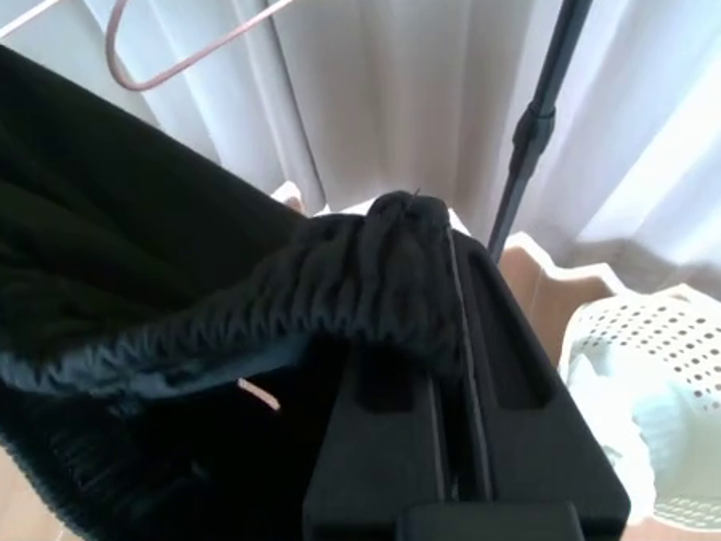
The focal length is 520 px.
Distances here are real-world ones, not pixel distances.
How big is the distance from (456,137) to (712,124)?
0.45 m

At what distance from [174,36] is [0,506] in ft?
3.52

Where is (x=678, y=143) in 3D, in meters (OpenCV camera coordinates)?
(0.505, -0.201, 0.797)

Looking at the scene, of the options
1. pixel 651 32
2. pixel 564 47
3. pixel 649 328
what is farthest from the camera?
pixel 649 328

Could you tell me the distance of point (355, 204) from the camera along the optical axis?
1347mm

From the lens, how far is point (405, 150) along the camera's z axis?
1047 millimetres

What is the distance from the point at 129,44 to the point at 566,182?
903 millimetres

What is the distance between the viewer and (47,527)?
3.829 feet

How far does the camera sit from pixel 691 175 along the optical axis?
0.86m

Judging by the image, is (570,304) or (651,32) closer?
(651,32)

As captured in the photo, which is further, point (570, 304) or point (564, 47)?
point (570, 304)

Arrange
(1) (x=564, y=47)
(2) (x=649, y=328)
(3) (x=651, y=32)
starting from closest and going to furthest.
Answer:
(1) (x=564, y=47) → (3) (x=651, y=32) → (2) (x=649, y=328)

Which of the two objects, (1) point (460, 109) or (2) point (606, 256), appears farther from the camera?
(2) point (606, 256)

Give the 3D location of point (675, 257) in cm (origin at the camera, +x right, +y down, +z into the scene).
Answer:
(68.7, -2.8, 109.6)

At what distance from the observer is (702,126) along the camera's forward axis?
75.0cm

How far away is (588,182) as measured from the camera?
39.00 inches

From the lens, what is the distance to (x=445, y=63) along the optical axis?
2.830 ft

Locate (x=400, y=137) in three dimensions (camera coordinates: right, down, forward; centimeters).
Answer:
(8.0, -25.8, 101.4)

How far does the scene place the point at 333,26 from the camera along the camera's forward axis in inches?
33.11

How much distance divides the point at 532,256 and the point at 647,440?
1.640 feet

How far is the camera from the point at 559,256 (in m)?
1.25

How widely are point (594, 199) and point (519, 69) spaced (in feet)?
1.18

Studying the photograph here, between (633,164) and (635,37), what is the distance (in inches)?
9.24
